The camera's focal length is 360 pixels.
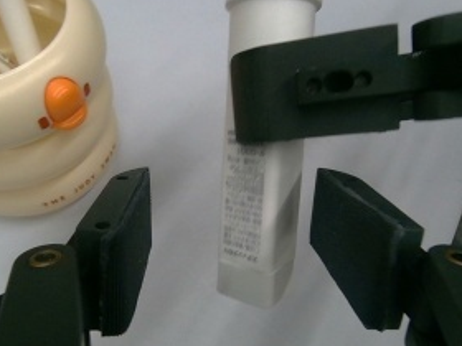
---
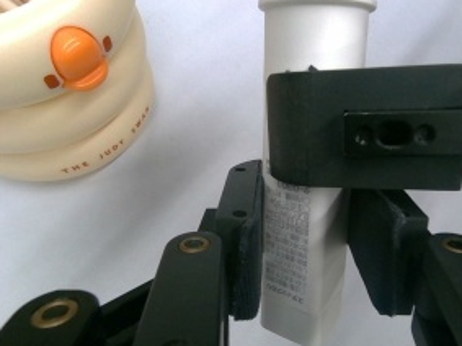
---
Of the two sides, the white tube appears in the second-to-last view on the left.
